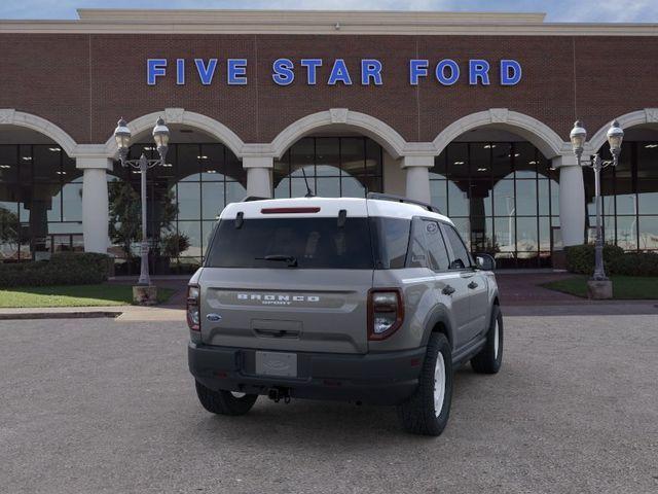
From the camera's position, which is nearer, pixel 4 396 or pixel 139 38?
pixel 4 396

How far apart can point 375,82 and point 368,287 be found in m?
20.9

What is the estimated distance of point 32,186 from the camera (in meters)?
29.2

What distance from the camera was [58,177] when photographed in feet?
96.3

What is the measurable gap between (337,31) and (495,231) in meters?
13.1

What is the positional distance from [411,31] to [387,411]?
21808 mm

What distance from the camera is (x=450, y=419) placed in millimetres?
5320

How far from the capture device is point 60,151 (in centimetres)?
2900

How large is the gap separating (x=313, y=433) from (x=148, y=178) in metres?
26.5

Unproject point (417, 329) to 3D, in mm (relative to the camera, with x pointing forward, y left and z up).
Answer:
(4500, -706, -657)

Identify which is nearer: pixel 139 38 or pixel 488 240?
pixel 139 38

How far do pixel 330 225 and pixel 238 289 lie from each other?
3.03 ft

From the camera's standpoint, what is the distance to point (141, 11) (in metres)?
29.2

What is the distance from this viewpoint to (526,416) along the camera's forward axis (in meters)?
5.40

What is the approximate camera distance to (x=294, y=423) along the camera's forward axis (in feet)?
17.1

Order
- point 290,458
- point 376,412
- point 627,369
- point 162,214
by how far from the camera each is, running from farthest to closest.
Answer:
1. point 162,214
2. point 627,369
3. point 376,412
4. point 290,458

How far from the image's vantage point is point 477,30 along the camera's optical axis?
79.9 ft

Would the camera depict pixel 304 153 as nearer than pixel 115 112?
No

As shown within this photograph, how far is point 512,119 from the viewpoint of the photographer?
79.3ft

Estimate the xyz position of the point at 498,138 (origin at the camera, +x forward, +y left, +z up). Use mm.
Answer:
(29406, -8778, 5630)

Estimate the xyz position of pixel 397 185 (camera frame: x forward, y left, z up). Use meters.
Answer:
(28.72, -3.47, 3.10)

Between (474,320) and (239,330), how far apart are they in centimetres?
279

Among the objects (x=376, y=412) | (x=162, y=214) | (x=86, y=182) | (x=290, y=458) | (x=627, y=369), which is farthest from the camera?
(x=162, y=214)
